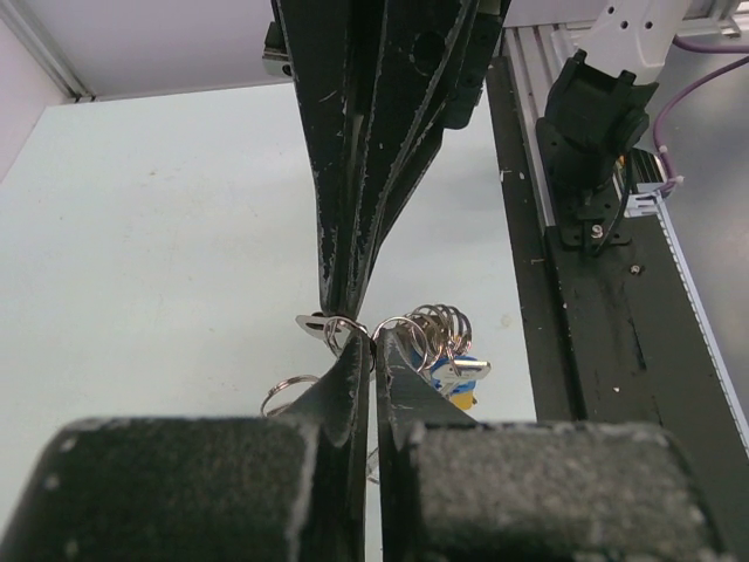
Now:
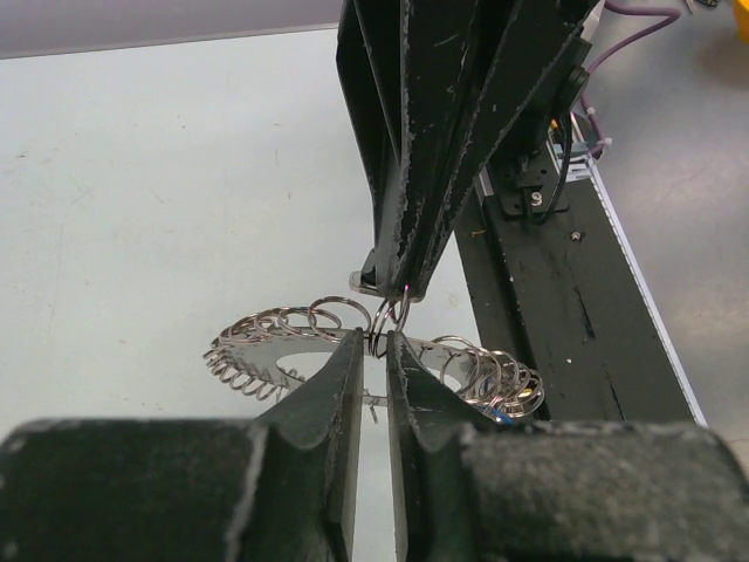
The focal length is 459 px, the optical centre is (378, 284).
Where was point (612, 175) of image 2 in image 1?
[683, 212]
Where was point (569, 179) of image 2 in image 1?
[633, 214]
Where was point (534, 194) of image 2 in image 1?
[595, 227]
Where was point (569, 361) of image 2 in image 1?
[616, 389]
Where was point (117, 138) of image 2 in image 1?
[226, 161]
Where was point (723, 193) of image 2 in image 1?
out of view
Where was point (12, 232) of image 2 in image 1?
[139, 234]
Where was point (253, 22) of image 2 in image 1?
hidden
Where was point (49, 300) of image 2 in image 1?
[160, 291]
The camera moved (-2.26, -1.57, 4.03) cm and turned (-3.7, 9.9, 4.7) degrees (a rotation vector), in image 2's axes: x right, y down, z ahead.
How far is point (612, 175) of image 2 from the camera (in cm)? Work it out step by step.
In image 1: (683, 212)
Lens distortion: small
Without the rotation = (683, 212) rotated by (3.7, -9.9, -4.7) degrees = (575, 169)
Shift in x = 575 - 612 = -37 px
Pixels from centre = 575 - 378 = 197 px
Depth = (focal length * move right - pixels from centre * move ahead) / shift = (459 * (-2.26) - 197 * 4.03) / (-37) = (-1037.34 - 793.91) / (-37) = -1831.25 / (-37) = 49.5 cm
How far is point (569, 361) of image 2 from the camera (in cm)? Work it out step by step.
In image 1: (616, 389)
Lens distortion: small
Without the rotation = (616, 389) rotated by (3.7, -9.9, -4.7) degrees = (527, 337)
Shift in x = 527 - 569 = -42 px
Pixels from centre = 527 - 378 = 149 px
Depth = (focal length * move right - pixels from centre * move ahead) / shift = (459 * (-2.26) - 149 * 4.03) / (-42) = (-1037.34 - 600.47) / (-42) = -1637.81 / (-42) = 39.0 cm
